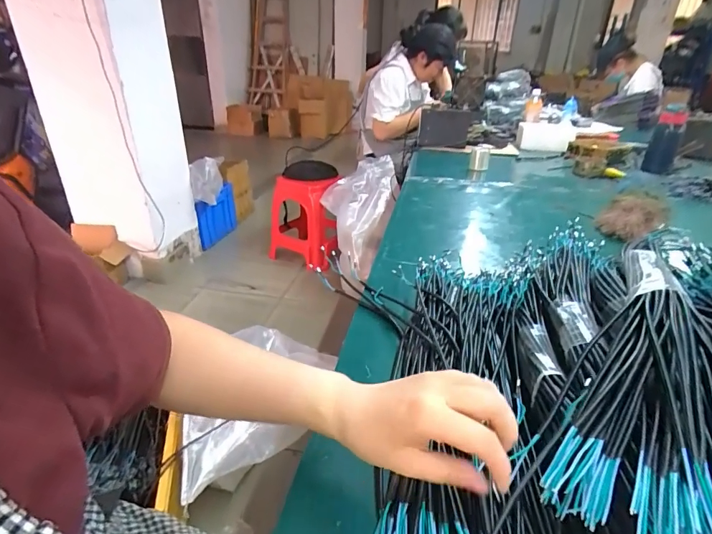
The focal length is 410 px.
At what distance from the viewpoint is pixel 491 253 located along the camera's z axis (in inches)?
29.26

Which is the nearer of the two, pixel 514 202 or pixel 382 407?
pixel 382 407

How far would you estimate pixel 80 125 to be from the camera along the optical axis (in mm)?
1600

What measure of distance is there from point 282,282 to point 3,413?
175.4 cm

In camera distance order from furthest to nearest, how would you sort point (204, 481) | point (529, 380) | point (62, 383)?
point (204, 481), point (529, 380), point (62, 383)

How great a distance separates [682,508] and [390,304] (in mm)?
376

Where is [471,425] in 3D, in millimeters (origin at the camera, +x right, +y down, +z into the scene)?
(73, 101, 257)

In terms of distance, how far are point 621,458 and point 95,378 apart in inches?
13.59

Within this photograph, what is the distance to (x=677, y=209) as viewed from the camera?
104.2 cm

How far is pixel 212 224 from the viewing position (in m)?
2.265

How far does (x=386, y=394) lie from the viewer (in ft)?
0.977

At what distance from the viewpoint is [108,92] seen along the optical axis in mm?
1510

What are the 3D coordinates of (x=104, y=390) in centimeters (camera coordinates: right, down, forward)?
(-13.9, 6.9, 22.5)

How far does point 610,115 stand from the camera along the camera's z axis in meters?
2.139

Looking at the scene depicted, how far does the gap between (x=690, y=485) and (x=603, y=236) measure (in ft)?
2.298

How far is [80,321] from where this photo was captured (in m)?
0.201

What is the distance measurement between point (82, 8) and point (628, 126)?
7.637ft

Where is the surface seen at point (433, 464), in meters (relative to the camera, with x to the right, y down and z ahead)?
(0.052, 0.133, 0.273)

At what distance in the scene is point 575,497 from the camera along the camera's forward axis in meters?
0.282

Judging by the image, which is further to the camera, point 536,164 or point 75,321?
point 536,164

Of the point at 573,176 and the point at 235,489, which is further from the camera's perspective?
the point at 573,176

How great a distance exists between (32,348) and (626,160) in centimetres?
160.9

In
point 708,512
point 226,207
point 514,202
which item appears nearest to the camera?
point 708,512
